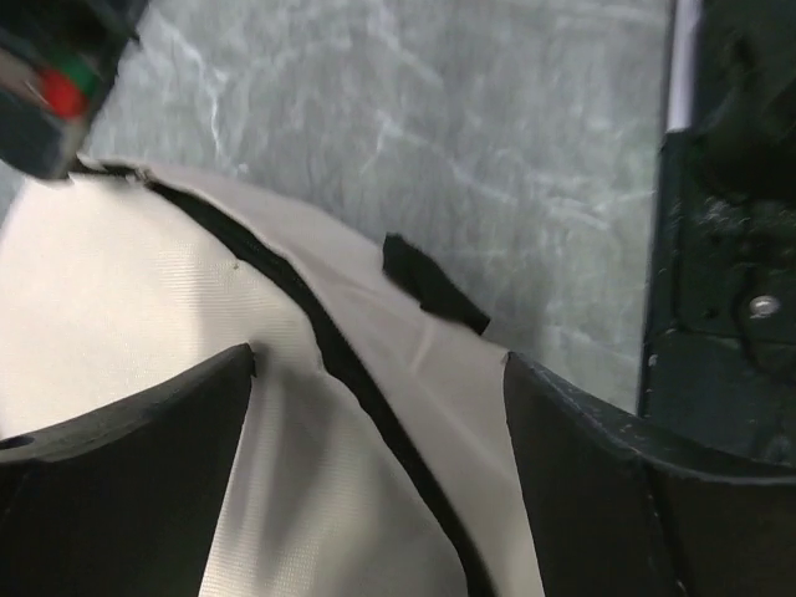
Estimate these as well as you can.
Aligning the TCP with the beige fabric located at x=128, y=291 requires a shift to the left.
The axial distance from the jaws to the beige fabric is 3 cm.
